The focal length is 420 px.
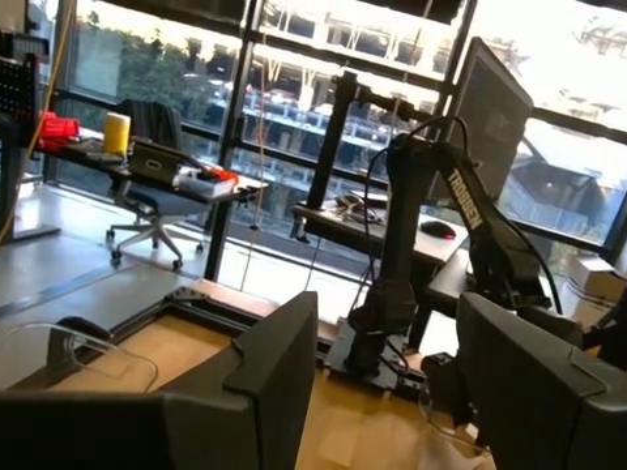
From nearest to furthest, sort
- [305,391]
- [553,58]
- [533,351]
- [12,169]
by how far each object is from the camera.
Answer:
[533,351]
[305,391]
[12,169]
[553,58]

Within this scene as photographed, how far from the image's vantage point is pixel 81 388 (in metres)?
0.57

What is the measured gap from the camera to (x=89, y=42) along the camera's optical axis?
381.0 centimetres

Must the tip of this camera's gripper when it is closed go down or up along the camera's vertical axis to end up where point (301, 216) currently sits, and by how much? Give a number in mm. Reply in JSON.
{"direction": "up", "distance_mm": 77}

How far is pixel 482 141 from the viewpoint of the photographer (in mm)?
1063

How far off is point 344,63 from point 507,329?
3.64 m

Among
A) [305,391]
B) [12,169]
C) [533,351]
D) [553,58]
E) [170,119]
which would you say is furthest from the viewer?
[170,119]

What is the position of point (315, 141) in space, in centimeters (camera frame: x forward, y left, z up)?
(355.7, -2.4, 78.1)

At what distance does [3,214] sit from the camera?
2.79m

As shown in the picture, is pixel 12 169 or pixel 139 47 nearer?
pixel 12 169

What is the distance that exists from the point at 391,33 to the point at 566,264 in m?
2.38

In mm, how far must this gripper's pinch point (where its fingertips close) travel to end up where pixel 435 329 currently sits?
1088

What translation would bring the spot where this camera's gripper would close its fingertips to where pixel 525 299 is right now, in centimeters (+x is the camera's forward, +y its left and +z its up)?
(38.1, -23.8, -5.8)

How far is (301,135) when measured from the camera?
3575mm

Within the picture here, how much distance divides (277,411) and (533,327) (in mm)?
50

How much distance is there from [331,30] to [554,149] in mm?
2036

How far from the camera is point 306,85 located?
3.50 meters

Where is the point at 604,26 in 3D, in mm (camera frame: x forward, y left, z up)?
(2918, -2141, 1539)

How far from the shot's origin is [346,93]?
119.9 cm

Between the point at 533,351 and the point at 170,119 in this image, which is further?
the point at 170,119

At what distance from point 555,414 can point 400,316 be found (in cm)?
63.9

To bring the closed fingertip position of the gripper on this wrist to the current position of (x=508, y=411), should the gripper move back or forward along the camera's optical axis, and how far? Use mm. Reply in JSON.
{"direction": "back", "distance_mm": 34}

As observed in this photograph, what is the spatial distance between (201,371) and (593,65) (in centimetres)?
384.3

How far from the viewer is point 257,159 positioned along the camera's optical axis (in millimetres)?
3706

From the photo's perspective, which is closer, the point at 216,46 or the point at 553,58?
the point at 553,58

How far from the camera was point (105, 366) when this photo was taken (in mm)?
622

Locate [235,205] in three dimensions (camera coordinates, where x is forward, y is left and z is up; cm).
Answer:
(260.3, 46.2, 17.7)
